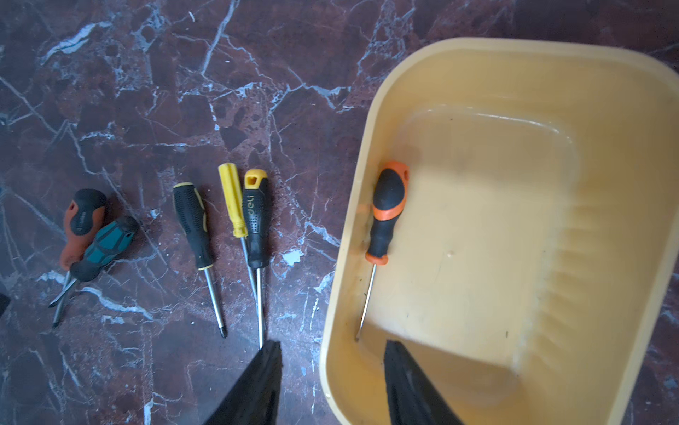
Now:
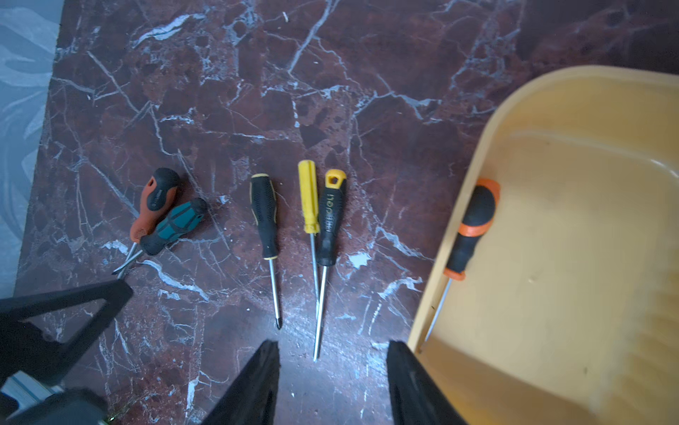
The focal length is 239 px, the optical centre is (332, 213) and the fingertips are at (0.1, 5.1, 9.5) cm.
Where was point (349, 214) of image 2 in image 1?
[278, 212]
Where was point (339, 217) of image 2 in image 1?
[264, 217]
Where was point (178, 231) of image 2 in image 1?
[108, 253]
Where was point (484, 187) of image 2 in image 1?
[391, 170]
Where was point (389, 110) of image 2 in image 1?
[304, 103]
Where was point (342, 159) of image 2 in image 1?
[265, 157]
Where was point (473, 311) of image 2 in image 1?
[400, 292]
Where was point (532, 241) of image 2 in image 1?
[446, 216]
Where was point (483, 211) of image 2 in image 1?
[393, 193]
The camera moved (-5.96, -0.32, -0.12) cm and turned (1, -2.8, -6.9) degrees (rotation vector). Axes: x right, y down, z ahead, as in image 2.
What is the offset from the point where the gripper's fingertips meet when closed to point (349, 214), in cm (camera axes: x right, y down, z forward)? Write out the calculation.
Match in image 1: (278, 212)
Lens distortion: small
Corrected for the turn = (278, 212) rotated by (-1, 2.8, 6.9) degrees = (290, 210)
Disparity in x = 290 − 349 = -59 px
Pixels from centre = 290 − 332 = -42 px
Depth = (focal length × move right − pixels from centre × move ahead) / disparity = (239 × (-5.96) − (-42) × (-0.12)) / (-59) = (-1424.44 − 5.04) / (-59) = -1429.48 / (-59) = 24.2 cm
Right of the camera = (x − centre x) × depth / focal length = (349 − 332) × 24.2 / 239 = 1.7 cm
Down from the camera = (y − centre y) × depth / focal length = (214 − 213) × 24.2 / 239 = 0.1 cm
From the fingertips = (right, down, depth) − fingertips = (1.7, 0.1, 24.2) − (0.1, 5.1, 9.5) = (1.6, -5.0, 14.7) cm
If I closed now, would that point be between the fingertips? no
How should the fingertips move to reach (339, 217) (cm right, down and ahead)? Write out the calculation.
Match in image 1: (264, 217)
Lens distortion: small
Corrected for the turn = (264, 217) rotated by (-1, 2.8, 6.9) degrees = (276, 214)
Disparity in x = 276 − 339 = -63 px
Pixels from centre = 276 − 332 = -56 px
Depth = (focal length × move right − pixels from centre × move ahead) / disparity = (239 × (-5.96) − (-56) × (-0.12)) / (-63) = (-1424.44 − 6.72) / (-63) = -1431.16 / (-63) = 22.7 cm
Right of the camera = (x − centre x) × depth / focal length = (339 − 332) × 22.7 / 239 = 0.7 cm
Down from the camera = (y − centre y) × depth / focal length = (217 − 213) × 22.7 / 239 = 0.4 cm
From the fingertips = (right, down, depth) − fingertips = (0.7, 0.4, 22.7) − (0.1, 5.1, 9.5) = (0.6, -4.7, 13.2) cm
If I closed now, would that point be between the fingertips? no
